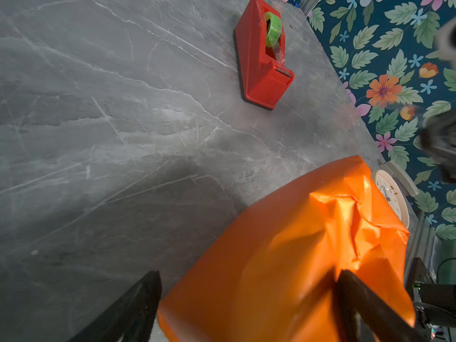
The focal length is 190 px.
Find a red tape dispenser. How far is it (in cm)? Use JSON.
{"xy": [260, 37], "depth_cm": 28.5}
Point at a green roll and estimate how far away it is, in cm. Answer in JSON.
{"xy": [273, 20], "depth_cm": 29.1}
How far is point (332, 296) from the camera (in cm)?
8.4
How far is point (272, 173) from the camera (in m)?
0.284
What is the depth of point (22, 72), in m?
0.160
